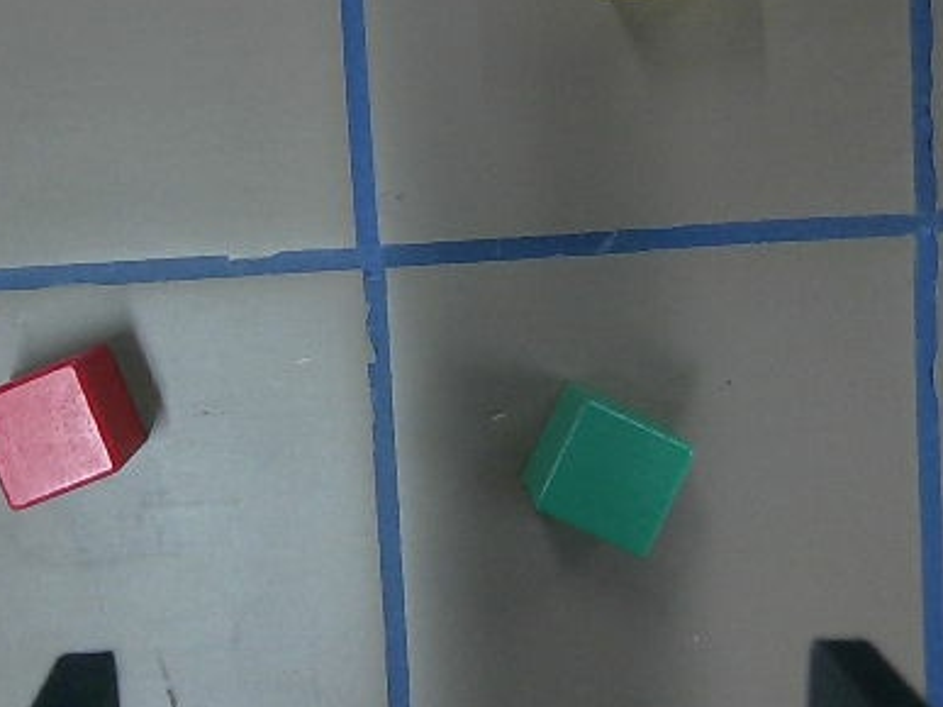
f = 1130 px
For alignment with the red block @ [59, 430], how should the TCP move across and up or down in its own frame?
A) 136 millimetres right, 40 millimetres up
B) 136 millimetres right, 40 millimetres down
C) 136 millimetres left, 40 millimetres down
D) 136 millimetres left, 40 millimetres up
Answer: C
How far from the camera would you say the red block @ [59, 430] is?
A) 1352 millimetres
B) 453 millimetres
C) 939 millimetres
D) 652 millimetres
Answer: B
